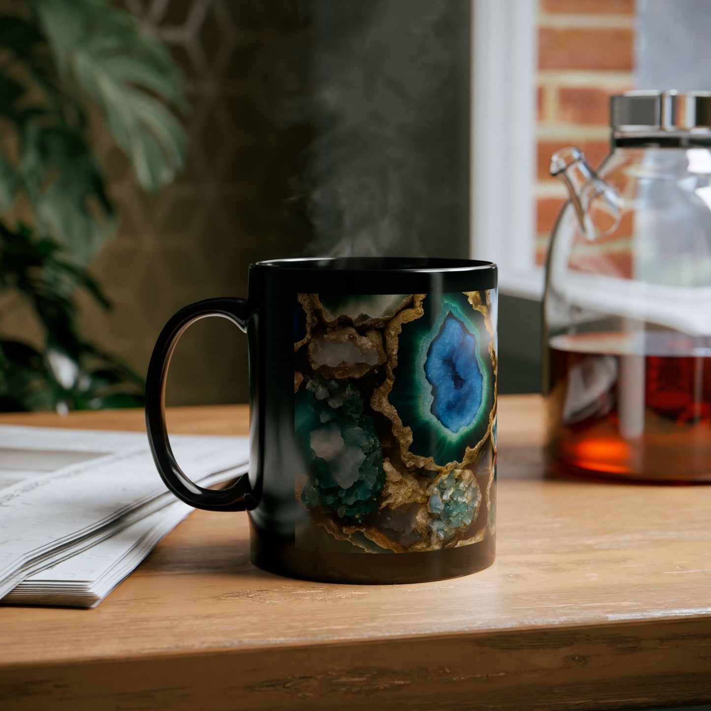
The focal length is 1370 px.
The mug handle near (158, 409) sits 45 cm from the camera.
The width of the mug handle near (158, 409) is 4 cm.
Judging from the image, the mug rim near (378, 263) is about 8 cm long.
At full length, the mug handle near (158, 409) measures close to 6 cm.
From where the picture was taken, the mug rim near (378, 263) is about 49 cm away.
